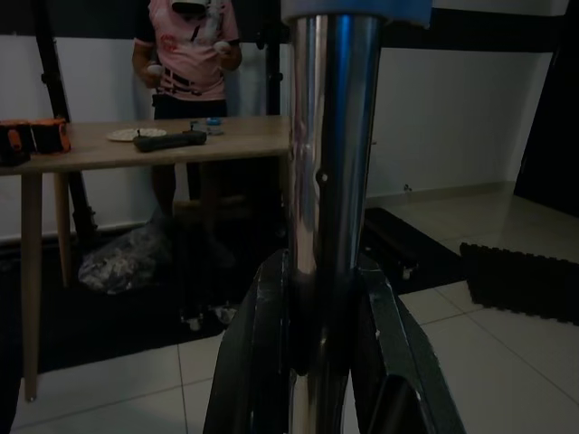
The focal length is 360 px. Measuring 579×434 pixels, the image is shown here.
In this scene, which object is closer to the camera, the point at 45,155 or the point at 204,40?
the point at 45,155

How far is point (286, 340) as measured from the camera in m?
0.071

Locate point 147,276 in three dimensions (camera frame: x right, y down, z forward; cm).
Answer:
(-58.0, 23.0, 145.8)

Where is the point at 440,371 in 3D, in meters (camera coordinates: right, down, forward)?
(0.028, 0.028, 0.066)

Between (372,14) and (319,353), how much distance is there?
0.072m

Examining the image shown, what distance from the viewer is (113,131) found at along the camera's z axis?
114.3 centimetres

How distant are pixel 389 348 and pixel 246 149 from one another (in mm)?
899

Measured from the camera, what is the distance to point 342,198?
0.073 meters

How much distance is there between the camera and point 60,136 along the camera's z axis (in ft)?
2.819

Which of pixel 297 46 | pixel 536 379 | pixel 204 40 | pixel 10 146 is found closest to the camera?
pixel 297 46

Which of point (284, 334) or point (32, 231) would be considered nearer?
point (284, 334)

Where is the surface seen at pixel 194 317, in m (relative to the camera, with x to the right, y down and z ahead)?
(-0.320, 0.328, 1.199)

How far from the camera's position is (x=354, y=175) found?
7.1cm

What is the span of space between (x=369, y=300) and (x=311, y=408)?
3.6cm

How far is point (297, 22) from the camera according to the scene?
2.63 inches

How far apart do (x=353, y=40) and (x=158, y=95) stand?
5.395ft

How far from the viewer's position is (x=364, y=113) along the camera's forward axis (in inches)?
2.75

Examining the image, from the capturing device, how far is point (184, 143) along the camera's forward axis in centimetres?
94.9

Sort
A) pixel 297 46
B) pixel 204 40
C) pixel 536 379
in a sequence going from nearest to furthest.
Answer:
pixel 297 46 → pixel 536 379 → pixel 204 40

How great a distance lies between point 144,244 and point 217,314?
1.610 feet

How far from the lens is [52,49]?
1284 mm

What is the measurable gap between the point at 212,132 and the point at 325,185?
3.637 feet

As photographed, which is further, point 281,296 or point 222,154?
point 222,154
